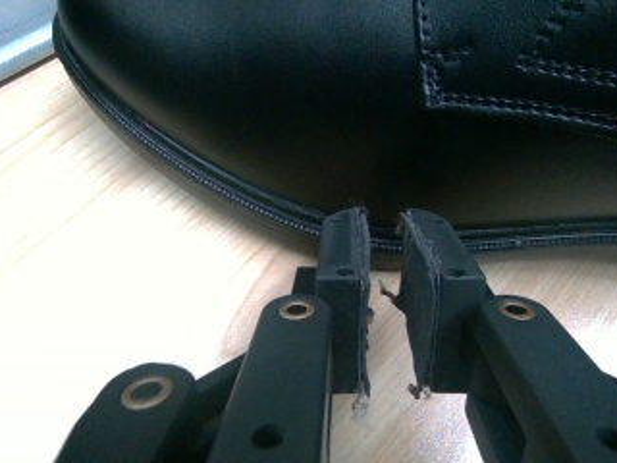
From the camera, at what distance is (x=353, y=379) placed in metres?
0.079

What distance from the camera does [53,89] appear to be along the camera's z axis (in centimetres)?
18.4

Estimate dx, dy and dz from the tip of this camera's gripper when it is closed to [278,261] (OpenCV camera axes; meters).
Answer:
(-0.029, 0.002, 0.026)

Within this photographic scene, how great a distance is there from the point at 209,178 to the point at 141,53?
0.131 feet

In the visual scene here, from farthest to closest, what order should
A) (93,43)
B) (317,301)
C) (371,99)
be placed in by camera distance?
(93,43), (371,99), (317,301)

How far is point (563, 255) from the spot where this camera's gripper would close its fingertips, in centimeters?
5.5

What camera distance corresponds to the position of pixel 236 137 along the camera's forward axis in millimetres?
120

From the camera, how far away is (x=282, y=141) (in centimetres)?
11.4

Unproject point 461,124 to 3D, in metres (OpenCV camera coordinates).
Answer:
(0.035, -0.024, 0.092)

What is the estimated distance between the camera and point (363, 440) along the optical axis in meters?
0.111

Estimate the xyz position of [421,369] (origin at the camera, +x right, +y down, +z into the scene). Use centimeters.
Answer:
(2.2, 2.7, 8.1)

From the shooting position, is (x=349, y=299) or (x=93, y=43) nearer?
(x=349, y=299)

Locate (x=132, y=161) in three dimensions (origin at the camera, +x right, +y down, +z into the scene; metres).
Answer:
(-0.066, -0.027, 0.164)

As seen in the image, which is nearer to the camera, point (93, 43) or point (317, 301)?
point (317, 301)

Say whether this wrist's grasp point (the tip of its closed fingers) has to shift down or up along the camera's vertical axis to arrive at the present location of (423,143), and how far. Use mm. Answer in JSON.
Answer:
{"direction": "up", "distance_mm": 29}

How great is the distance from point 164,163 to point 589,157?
118 millimetres

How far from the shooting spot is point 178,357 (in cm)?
12.7

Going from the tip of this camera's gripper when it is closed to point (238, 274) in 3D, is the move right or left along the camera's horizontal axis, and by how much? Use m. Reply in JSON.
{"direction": "left", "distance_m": 0.042}

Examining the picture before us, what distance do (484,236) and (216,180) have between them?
80 mm

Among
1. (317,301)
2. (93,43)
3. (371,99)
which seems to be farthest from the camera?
(93,43)

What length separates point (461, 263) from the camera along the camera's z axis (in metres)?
0.076

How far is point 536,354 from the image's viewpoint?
59 mm

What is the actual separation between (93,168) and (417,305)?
135mm

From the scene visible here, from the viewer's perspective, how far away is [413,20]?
87 mm

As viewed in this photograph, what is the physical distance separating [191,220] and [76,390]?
0.061 meters

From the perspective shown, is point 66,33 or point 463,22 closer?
point 463,22

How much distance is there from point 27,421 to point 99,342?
0.026 metres
